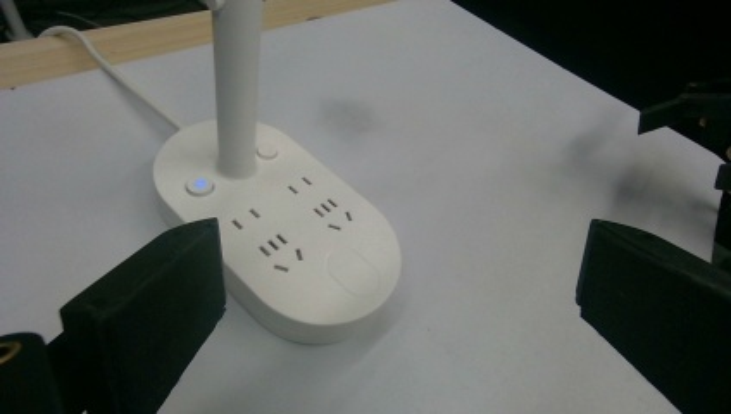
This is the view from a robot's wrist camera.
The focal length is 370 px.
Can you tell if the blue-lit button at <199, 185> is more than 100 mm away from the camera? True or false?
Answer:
True
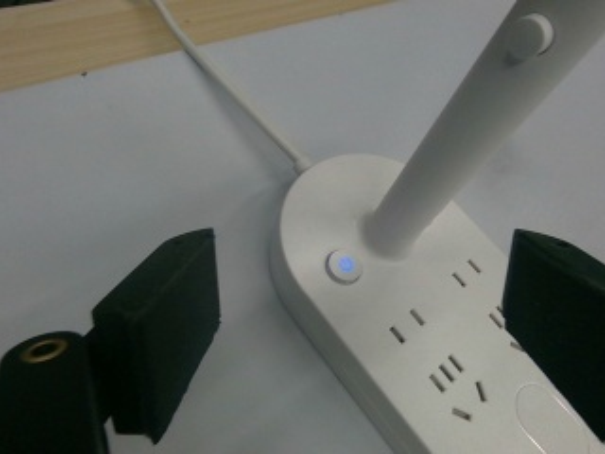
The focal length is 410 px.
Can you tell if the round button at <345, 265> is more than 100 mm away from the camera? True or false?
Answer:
True
